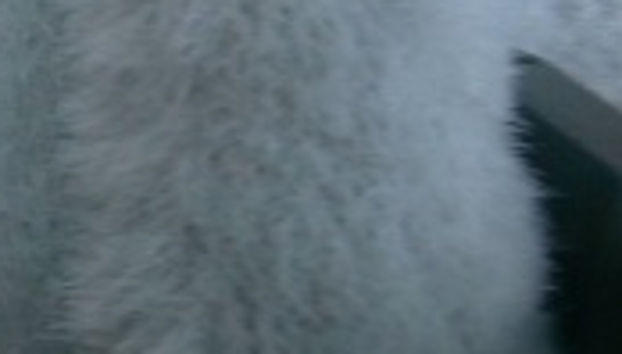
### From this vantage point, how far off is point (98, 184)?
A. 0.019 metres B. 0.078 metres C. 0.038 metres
B

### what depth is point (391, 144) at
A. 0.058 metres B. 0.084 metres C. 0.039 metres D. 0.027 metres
B

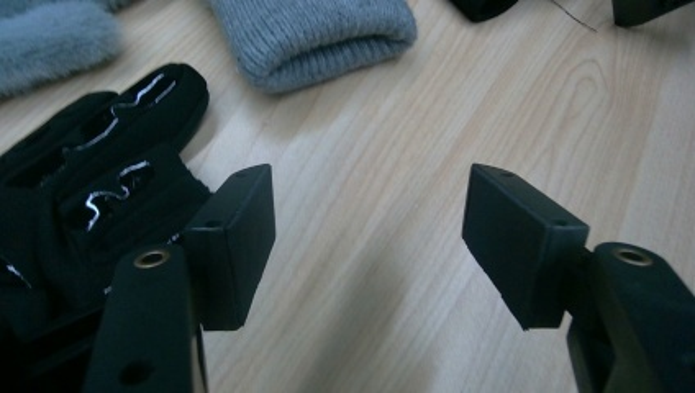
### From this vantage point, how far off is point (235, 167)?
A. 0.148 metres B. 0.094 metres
A

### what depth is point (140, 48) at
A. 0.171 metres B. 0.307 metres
A

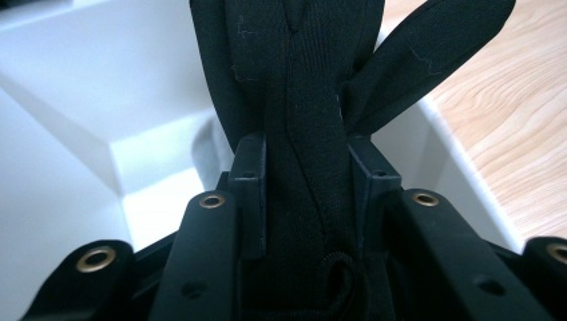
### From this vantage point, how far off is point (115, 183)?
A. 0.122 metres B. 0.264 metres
B

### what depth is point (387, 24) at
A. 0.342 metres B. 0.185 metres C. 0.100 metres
A

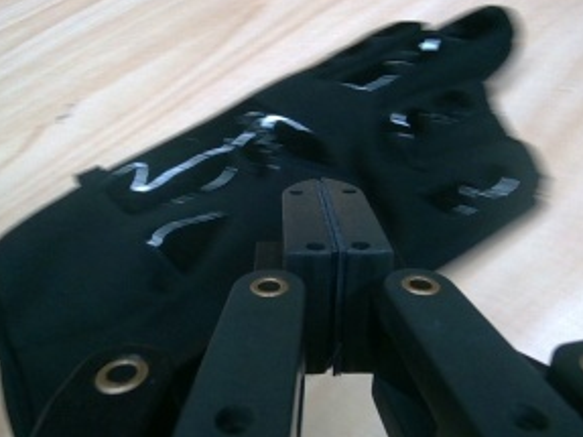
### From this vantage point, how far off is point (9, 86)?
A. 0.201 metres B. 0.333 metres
A

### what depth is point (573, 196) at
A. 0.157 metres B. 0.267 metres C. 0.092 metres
A

